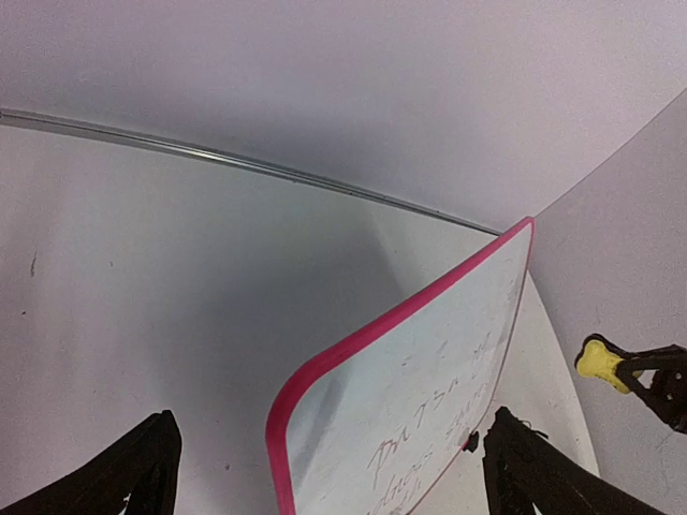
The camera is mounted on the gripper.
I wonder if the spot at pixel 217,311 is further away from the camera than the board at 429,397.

Yep.

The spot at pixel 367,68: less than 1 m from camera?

Yep.

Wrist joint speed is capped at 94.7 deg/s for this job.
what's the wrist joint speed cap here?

The wrist joint speed is capped at 94.7 deg/s.

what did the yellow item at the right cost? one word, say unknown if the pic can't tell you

Unknown

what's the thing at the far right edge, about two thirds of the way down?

It's a black gripper-like tool with a yellow piece at its tip.

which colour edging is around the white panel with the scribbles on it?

pink-red edging

